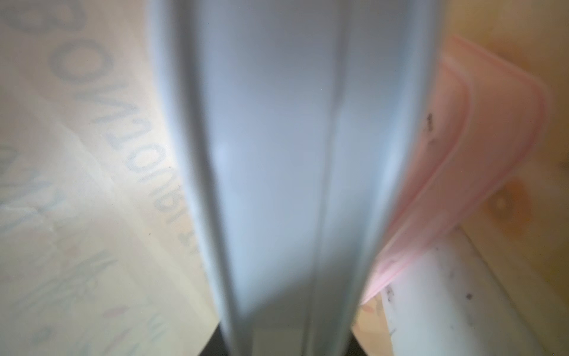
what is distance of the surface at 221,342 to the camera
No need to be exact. 6 centimetres
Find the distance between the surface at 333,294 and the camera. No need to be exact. 10 centimetres
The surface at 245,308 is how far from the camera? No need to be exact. 8 centimetres
